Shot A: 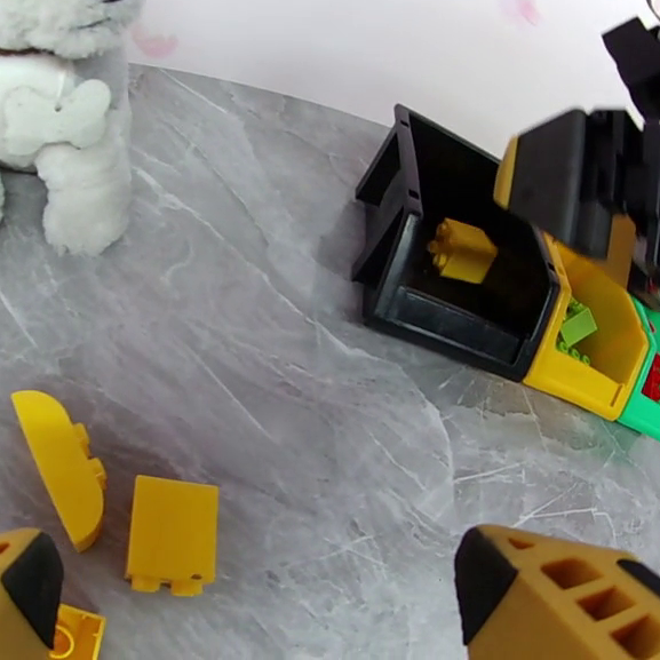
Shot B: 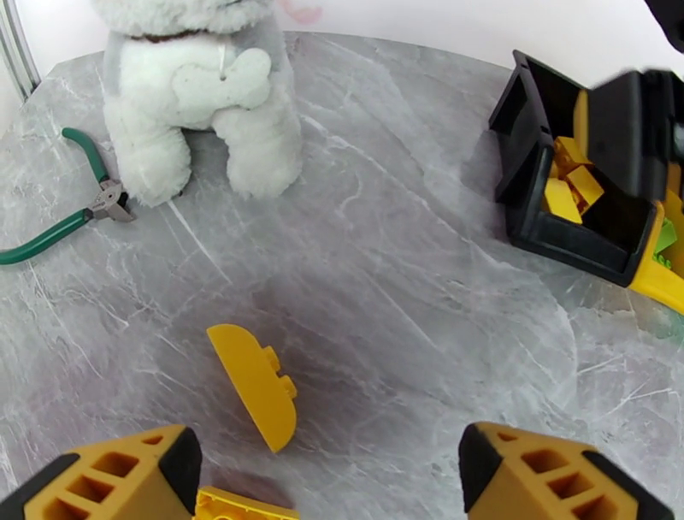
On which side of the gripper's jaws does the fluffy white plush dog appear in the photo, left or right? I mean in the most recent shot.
Left
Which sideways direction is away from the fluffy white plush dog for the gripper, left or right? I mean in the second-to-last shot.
Right
